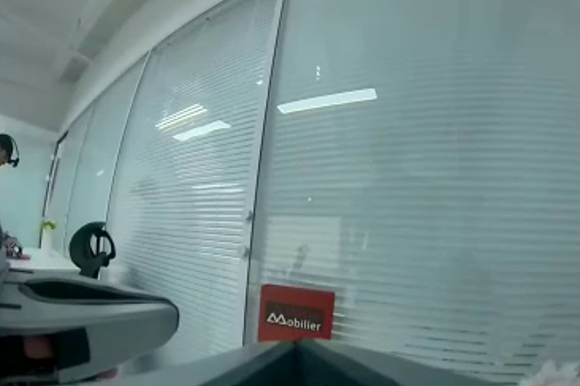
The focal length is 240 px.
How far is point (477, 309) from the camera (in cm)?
40.9
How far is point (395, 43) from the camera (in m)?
0.555
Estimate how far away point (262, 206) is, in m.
0.683
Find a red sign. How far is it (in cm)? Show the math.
Pixel: (295, 312)
Endpoints: (258, 312), (333, 316)
Span in the image = √((333 - 258)² + (316 - 312)²) = 75 px
Real span ≈ 17.3 cm
Depth = focal length · real span / span in the image = 240 · 17.3 / 75 = 55.4 cm
